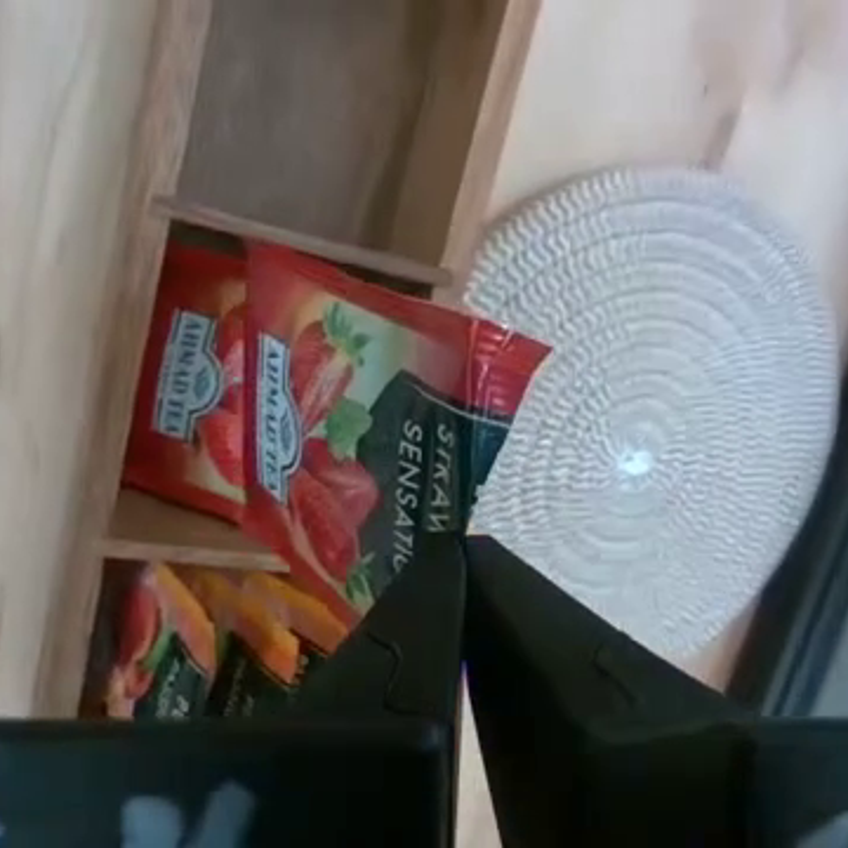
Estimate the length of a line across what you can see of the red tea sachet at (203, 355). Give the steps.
Physical size: about 6.3 cm
Edges: (181, 502), (219, 255)
Size in pixels = sqrt((219 - 181)^2 + (502 - 255)^2) = 250 px
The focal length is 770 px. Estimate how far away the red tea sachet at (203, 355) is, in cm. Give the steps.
Distance = focal length * physical size / size in pixels = 770 * 6.3 / 250 = 19.4 cm
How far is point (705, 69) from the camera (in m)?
0.250
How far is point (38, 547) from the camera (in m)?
0.217
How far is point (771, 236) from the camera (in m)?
0.269
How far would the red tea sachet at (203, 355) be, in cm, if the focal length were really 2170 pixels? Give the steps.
Distance = focal length * physical size / size in pixels = 2170 * 6.3 / 250 = 54.7 cm
